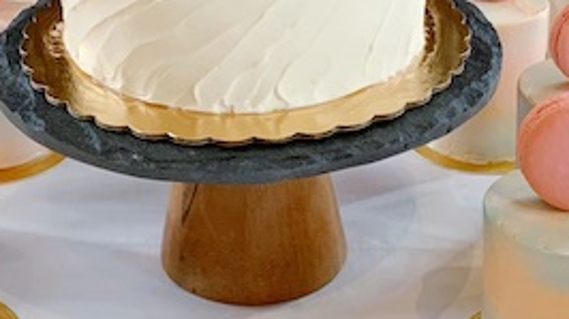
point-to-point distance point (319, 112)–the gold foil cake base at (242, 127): 3.0cm
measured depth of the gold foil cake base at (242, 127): 89.2cm
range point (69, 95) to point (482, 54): 16.1cm
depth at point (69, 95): 92.4cm
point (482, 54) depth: 95.7cm
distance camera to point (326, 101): 90.9cm
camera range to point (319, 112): 90.2cm
